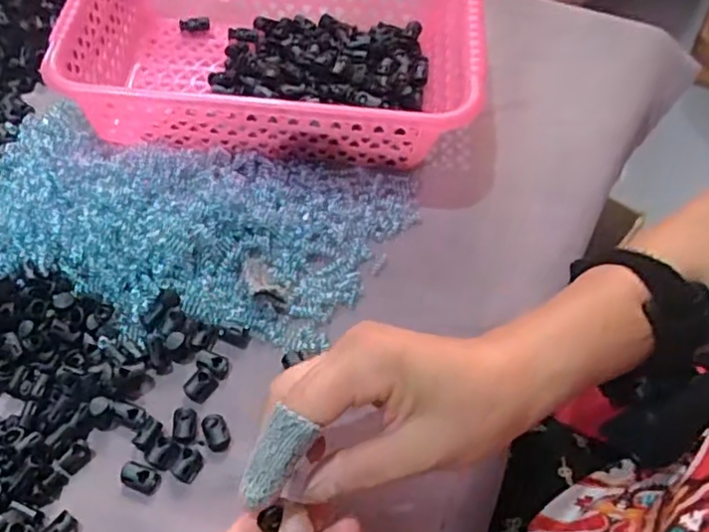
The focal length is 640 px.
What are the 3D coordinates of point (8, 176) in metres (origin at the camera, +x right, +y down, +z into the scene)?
(-0.257, -0.067, 0.446)

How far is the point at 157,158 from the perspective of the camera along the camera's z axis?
463mm

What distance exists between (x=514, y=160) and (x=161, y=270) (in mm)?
292

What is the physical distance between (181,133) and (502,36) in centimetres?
30.1

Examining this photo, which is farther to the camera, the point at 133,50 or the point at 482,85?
the point at 133,50

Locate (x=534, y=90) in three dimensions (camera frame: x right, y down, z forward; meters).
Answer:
(0.141, -0.142, 0.588)

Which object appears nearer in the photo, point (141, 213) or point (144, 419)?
point (144, 419)

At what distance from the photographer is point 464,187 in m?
0.52

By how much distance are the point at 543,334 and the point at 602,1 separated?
1712 millimetres

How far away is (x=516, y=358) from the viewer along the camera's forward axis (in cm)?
30.4

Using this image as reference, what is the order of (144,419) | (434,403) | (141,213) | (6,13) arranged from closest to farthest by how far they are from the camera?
(434,403) → (144,419) → (141,213) → (6,13)

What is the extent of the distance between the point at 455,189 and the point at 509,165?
0.179 ft

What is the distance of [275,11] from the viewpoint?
0.61 m

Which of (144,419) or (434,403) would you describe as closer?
(434,403)

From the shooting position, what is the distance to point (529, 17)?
0.64 meters

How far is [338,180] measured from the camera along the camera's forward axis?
506 millimetres

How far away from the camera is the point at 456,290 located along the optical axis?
1.520ft

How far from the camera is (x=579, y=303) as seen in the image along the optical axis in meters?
0.34

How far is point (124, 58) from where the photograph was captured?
558 millimetres

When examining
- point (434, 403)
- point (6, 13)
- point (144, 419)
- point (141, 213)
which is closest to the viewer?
point (434, 403)

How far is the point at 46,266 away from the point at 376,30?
1.164 ft

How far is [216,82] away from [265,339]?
24.9cm

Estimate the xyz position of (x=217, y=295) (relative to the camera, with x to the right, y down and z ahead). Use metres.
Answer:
(-0.095, 0.021, 0.426)
